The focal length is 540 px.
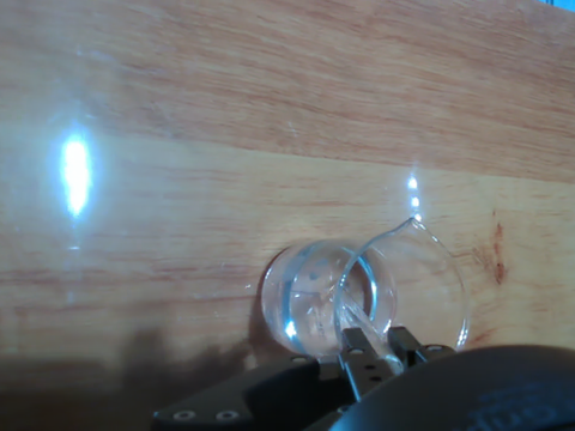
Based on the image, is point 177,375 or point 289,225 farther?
point 289,225

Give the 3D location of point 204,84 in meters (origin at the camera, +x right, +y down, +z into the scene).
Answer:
(-0.056, -0.088, 0.362)

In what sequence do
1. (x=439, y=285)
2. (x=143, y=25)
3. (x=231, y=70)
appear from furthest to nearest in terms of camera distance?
(x=439, y=285), (x=231, y=70), (x=143, y=25)

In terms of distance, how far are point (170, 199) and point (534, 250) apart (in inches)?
12.77

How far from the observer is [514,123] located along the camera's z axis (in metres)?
0.481

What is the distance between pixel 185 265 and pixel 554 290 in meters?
0.336

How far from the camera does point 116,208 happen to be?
1.090 ft

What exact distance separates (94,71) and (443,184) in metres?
0.277

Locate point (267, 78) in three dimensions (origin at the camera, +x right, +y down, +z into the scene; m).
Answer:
(-0.014, -0.097, 0.382)

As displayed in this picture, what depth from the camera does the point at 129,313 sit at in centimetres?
33.1

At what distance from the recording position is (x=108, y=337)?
0.325 meters

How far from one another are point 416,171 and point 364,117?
6.1 cm

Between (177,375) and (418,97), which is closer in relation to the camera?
(177,375)

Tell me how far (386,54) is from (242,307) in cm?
22.6

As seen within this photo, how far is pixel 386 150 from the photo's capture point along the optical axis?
16.59 inches

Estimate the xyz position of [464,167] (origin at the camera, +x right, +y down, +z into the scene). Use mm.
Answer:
(147, -40, 453)

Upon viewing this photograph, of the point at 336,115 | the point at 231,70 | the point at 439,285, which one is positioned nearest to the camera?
the point at 231,70

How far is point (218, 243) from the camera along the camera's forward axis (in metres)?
0.358

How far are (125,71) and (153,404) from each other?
0.208 metres

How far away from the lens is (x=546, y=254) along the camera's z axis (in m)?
0.487

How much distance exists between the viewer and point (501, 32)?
1.579ft

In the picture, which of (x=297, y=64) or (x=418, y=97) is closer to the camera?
(x=297, y=64)

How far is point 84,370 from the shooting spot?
0.318 meters
